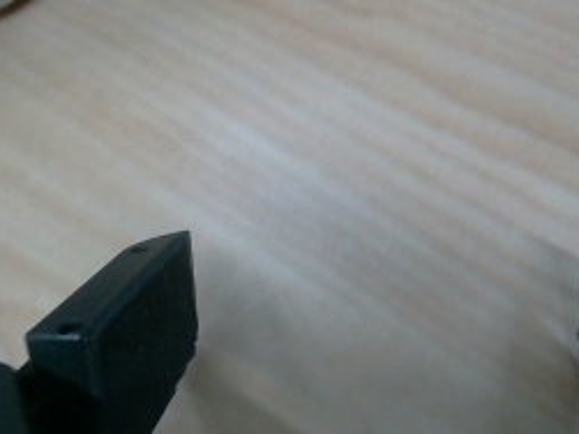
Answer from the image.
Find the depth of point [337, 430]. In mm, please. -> 97 millimetres
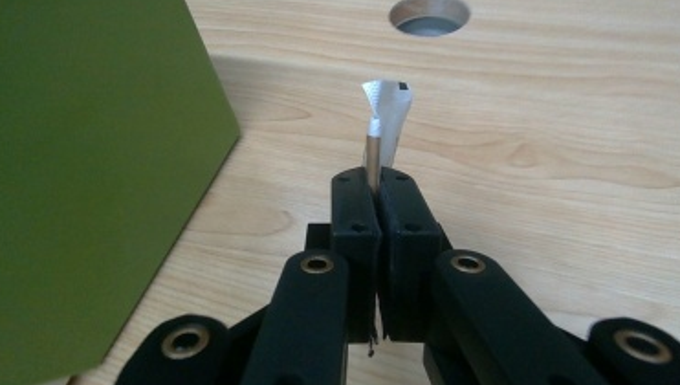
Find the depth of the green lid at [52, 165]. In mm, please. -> 111 millimetres
